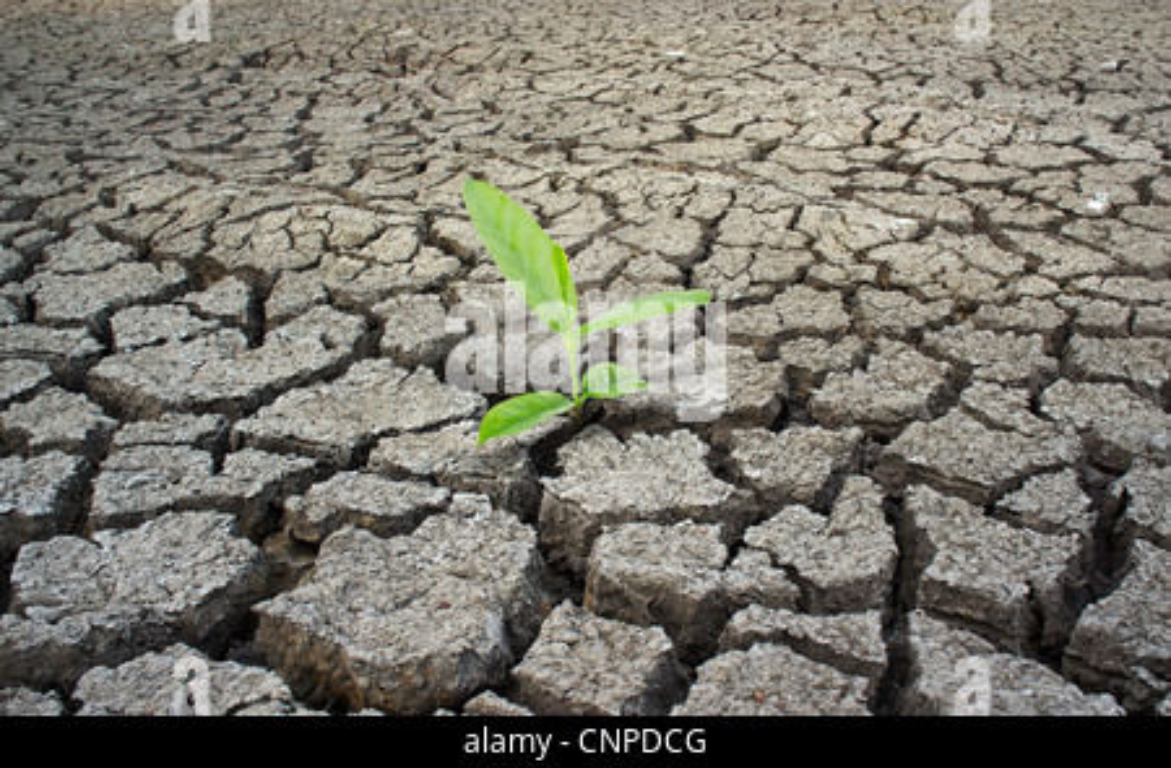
Query: length the green leaf at column 524, row 256 please
Tell me briefly.
Result: Estimated 10.0 cm.
Query: Planning a pinch grasp: is the green leaf at column 524, row 256 narrower than the 6 cm finger gap? Reply YES or NO.
Result: YES.
Query: For the young sprout at column 555, row 311, is its width over 5.9 cm? Reply YES or NO.
Result: YES.
Query: How far is the young sprout at column 555, row 311 away from the green leaf at column 524, row 256? Answer in a sentence.
Result: I'd say 3.6 cm.
